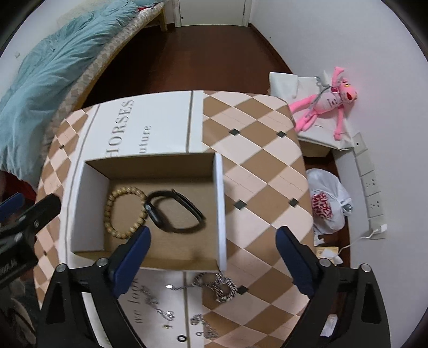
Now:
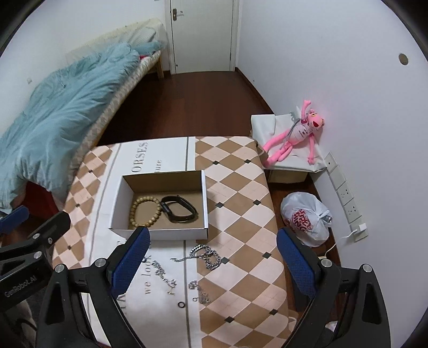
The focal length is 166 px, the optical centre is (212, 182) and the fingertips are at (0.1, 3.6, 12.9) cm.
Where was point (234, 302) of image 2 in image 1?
[248, 335]
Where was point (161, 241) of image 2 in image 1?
[150, 259]
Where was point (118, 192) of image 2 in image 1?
[80, 184]
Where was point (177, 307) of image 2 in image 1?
[176, 341]
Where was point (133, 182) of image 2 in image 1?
[107, 166]
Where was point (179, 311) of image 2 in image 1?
[180, 343]
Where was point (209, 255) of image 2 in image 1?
[221, 285]
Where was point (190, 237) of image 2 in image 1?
[195, 254]
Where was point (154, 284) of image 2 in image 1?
[145, 314]
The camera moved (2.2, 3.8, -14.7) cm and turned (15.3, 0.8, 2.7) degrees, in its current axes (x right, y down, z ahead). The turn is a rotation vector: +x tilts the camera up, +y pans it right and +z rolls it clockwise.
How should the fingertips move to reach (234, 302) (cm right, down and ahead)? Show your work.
Same point in image 1: (248, 335)
Lens distortion: too large to triangulate
Depth ≈ 24.0 cm
Right of the camera ≈ 3.9 cm
Down from the camera ≈ 21.8 cm
Offset = (right, down, depth) - fingertips = (3.9, 21.8, 24.0) - (0.1, 3.6, 12.9) = (3.8, 18.2, 11.1) cm
Between the fingers? no
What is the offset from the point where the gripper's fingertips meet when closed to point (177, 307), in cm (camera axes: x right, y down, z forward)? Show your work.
Same point in image 1: (176, 341)
Lens distortion: too large to triangulate
Depth ≈ 23.1 cm
Right of the camera ≈ -6.5 cm
Down from the camera ≈ 22.8 cm
Offset = (right, down, depth) - fingertips = (-6.5, 22.8, 23.1) - (0.1, 3.6, 12.9) = (-6.6, 19.2, 10.2) cm
Between the fingers? no
